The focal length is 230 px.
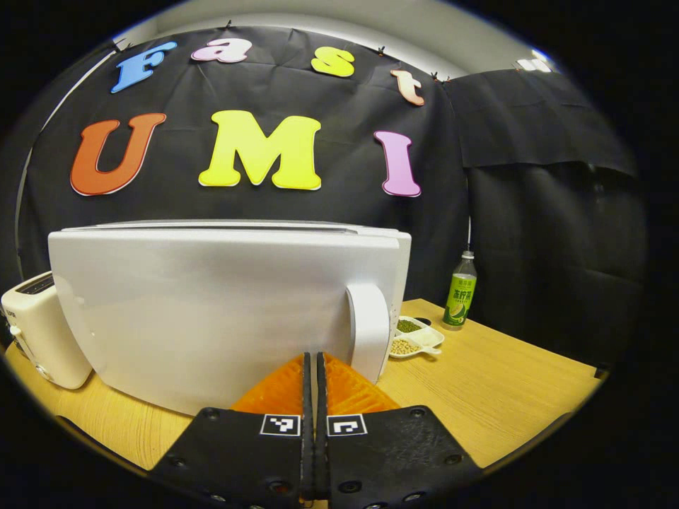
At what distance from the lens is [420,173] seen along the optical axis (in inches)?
31.78

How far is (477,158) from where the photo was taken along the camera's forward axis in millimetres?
842

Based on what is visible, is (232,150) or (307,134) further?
(307,134)

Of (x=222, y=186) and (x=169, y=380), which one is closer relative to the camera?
(x=169, y=380)

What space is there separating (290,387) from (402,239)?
201mm

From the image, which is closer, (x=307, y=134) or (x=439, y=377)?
(x=439, y=377)

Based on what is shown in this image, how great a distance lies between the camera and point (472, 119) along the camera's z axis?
0.799m

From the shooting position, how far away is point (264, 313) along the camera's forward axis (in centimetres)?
14.4

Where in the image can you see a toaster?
(42, 329)

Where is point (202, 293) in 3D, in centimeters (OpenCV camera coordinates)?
(-9.0, 3.0, 12.8)

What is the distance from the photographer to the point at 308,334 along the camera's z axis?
15.6cm

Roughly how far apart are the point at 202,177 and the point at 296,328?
1.814ft

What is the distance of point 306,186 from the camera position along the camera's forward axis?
0.629 meters

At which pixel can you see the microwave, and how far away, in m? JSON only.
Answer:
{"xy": [208, 311], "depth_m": 0.131}

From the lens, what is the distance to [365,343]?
0.446ft

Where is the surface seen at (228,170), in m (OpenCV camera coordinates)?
(-0.294, -0.264, 0.520)

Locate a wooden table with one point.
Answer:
[491, 396]

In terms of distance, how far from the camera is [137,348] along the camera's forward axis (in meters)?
0.113

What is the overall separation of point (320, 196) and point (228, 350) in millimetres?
582

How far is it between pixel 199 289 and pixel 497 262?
106.6cm
